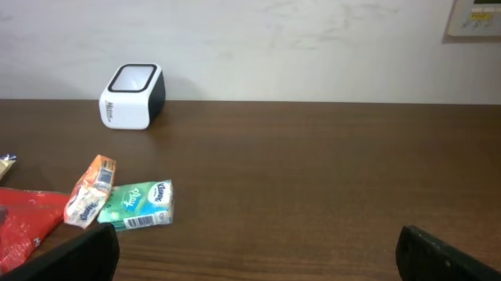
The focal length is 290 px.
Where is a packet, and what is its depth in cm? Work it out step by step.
Position in the image: (139, 206)
Opposite edges: (102, 210), (172, 201)
Span in the image = √((172 − 102)² + (210 − 201)²) = 71 px
True span ≈ 7.5 cm
Distance = focal length × true span ÷ span in the image = 290 × 7.5 ÷ 71 = 30.6 cm
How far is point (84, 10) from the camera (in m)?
0.561
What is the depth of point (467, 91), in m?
0.607
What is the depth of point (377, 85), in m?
0.610
